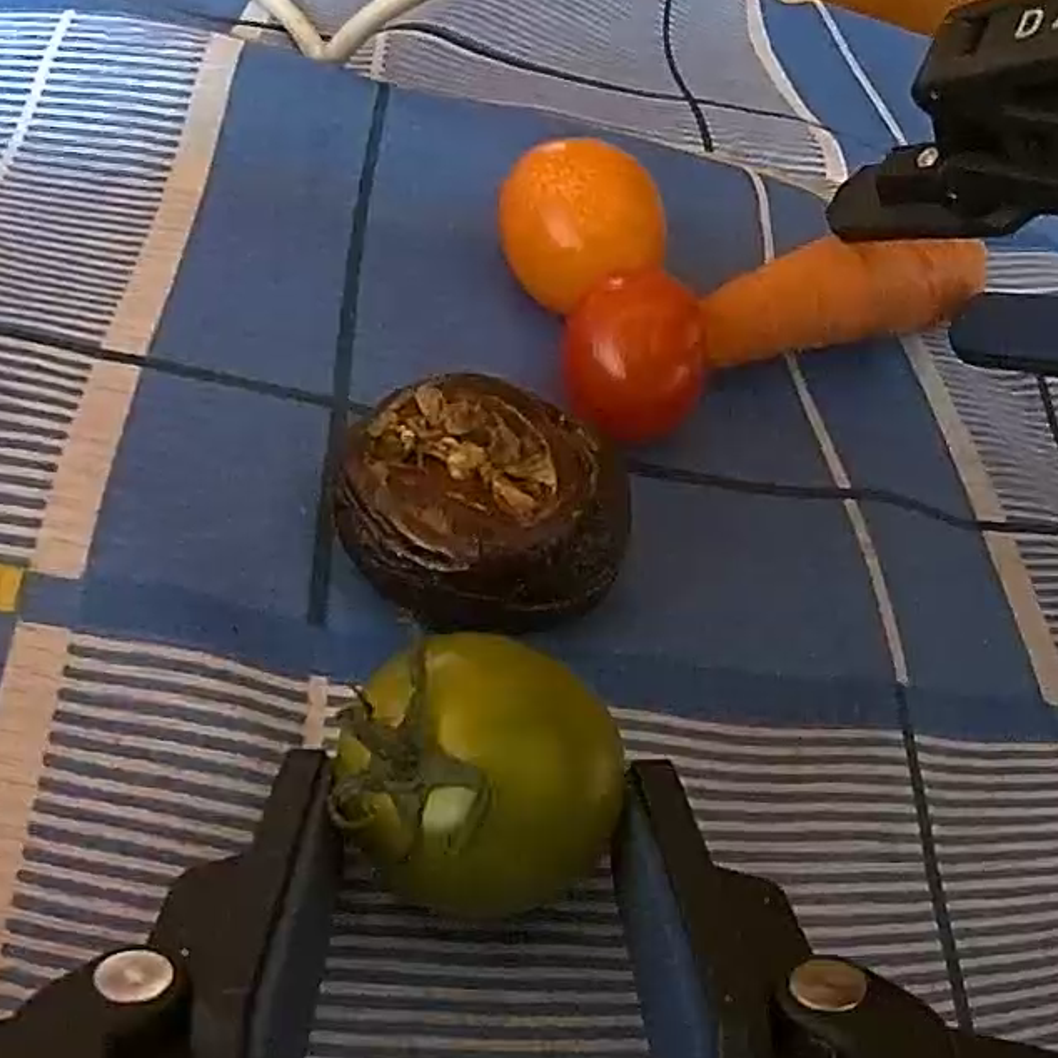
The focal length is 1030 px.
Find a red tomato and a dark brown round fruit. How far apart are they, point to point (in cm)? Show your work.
Red tomato: at (639, 342), depth ≈ 17.0 cm
Dark brown round fruit: at (473, 501), depth ≈ 13.5 cm
Difference in the image plane ≈ 3.9 cm
Depth difference = 17.0 - 13.5 = 3.5 cm
Distance = √(difference in the image plane² + depth difference²) = √(3.9² + 3.5²) = 5.2 cm
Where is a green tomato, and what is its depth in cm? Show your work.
Position in the image: (481, 771)
Edges: (387, 664), (569, 884)
Size in pixels = √((569 - 387)² + (884 - 664)²) = 286 px
Actual size ≈ 3.1 cm
Depth = focal length · actual size / size in pixels = 1030 · 3.1 / 286 = 11.2 cm
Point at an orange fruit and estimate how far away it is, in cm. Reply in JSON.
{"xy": [574, 207], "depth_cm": 18.6}
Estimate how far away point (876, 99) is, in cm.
31.4
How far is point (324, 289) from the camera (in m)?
0.19
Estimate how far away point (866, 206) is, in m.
0.19
